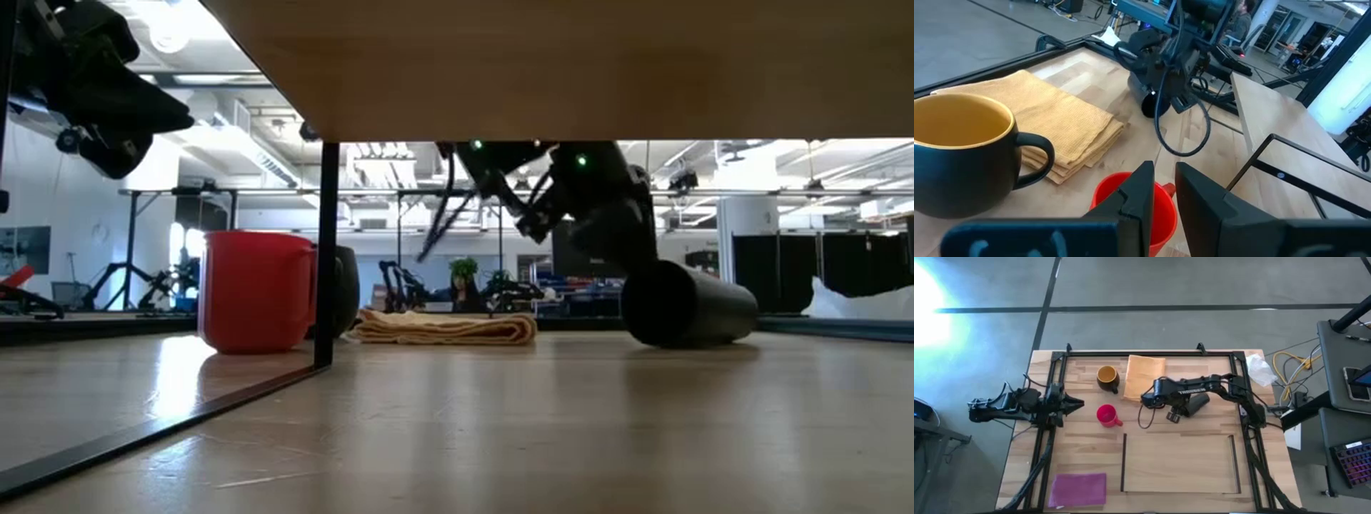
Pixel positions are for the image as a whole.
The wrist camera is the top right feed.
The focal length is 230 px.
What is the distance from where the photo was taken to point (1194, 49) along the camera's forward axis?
0.33m

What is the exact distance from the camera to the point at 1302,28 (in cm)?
344.6

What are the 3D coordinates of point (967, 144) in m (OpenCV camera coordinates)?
(-0.193, 0.015, 0.249)

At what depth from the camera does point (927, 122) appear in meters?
0.21

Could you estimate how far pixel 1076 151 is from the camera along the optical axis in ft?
1.16

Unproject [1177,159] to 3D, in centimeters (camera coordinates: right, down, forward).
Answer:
(6.4, 5.6, 44.9)

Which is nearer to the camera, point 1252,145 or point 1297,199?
point 1252,145

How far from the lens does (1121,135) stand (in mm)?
449

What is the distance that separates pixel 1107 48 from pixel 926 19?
8.054 ft

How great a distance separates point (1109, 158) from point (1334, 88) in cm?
74.5

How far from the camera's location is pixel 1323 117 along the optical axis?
0.76m

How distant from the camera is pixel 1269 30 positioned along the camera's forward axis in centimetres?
358.0

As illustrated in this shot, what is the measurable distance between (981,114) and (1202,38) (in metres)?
0.28

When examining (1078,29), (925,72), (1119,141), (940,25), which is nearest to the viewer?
(1119,141)

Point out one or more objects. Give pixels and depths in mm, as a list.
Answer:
- red mug (1162, 220): 231 mm

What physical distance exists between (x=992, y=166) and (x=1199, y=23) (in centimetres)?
29.3

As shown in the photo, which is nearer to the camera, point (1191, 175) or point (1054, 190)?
point (1191, 175)

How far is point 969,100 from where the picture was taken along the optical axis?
23.3 centimetres
